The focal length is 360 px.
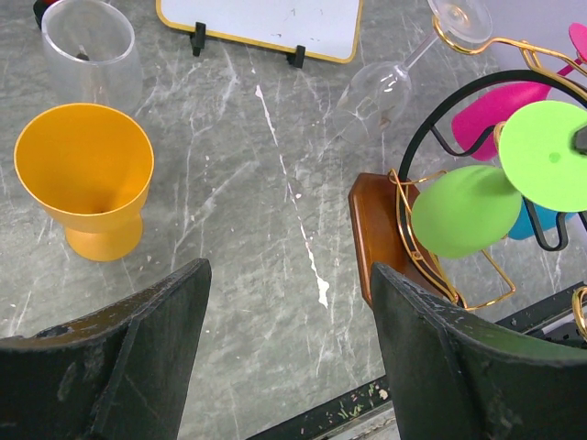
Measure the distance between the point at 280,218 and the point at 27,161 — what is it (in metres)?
0.284

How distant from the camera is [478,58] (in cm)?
77.1

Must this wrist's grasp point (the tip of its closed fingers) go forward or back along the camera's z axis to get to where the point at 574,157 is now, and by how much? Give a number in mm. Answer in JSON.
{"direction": "forward", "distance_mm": 71}

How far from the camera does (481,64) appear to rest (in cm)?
76.8

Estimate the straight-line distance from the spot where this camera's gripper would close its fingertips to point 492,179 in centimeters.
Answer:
21.6

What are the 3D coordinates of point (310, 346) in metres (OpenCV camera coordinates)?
(0.022, 0.149, 0.429)

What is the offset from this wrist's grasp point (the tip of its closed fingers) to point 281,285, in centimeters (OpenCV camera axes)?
(-1.5, 5.8, 28.9)

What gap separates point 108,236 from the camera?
1.234 feet

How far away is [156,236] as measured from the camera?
399mm

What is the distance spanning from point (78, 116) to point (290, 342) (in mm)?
312

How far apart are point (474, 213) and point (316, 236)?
0.217 metres

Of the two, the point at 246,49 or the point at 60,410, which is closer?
the point at 60,410

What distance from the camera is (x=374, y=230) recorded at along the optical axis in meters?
0.500

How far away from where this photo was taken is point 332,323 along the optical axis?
1.475 feet

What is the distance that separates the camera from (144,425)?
3.40 inches

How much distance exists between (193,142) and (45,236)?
0.193 m

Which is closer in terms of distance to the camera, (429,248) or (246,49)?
(429,248)

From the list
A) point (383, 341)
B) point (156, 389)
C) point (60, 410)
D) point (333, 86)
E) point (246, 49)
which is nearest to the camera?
point (60, 410)

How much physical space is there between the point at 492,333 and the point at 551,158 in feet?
0.651

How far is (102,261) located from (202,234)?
0.354 ft

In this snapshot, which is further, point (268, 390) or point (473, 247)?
point (268, 390)

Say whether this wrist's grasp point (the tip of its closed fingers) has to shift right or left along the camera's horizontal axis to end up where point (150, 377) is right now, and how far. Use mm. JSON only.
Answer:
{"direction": "left", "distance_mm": 36}

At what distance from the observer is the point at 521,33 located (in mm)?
785

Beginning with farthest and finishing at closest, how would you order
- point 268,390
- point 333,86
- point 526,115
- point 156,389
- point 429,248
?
point 333,86, point 268,390, point 429,248, point 526,115, point 156,389

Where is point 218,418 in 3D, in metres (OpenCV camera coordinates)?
(-0.076, 0.203, 0.369)

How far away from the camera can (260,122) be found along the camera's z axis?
49.9cm

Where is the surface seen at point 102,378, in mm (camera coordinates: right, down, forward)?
(-35, 29, 65)
